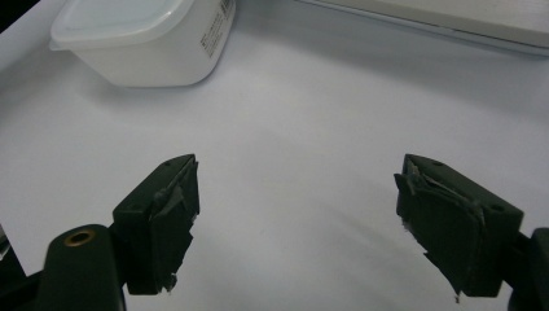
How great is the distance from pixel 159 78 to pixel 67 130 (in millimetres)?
110

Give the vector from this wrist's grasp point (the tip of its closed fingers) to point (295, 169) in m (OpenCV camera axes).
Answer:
(0.005, 0.002, 0.066)

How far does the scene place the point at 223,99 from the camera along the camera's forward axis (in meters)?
0.22

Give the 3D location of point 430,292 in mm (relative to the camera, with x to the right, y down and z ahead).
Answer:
(74, 64, 131)

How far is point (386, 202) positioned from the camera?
0.15 meters

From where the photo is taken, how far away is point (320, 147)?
180mm

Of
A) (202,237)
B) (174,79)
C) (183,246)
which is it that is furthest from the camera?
(174,79)

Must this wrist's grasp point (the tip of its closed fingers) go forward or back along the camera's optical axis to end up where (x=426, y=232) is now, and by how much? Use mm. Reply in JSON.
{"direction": "back", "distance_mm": 29}

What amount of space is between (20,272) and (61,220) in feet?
0.14

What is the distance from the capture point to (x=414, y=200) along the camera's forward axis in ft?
0.29

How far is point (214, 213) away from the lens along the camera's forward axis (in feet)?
0.59

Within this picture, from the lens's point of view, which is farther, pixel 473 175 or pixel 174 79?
pixel 174 79

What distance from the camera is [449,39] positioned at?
0.608ft

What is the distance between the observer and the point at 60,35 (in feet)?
0.68

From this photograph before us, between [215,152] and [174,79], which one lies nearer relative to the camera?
[215,152]

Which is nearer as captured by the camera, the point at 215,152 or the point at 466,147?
the point at 466,147

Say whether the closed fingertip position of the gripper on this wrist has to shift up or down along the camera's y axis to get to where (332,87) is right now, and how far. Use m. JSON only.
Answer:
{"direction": "up", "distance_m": 0.054}

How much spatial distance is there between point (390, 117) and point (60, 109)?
0.30m

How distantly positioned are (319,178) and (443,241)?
0.320ft

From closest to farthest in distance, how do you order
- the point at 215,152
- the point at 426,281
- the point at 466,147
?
1. the point at 426,281
2. the point at 466,147
3. the point at 215,152

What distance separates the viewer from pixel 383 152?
167 mm

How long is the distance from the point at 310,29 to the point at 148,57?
127 millimetres

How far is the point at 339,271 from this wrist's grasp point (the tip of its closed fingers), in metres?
0.07

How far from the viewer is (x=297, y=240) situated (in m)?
0.16

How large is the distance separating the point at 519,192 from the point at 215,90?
20.5 cm

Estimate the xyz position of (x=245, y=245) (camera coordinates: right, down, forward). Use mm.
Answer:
(-17, 53, 167)

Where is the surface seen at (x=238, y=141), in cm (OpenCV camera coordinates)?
(-2.5, -0.9, 20.0)
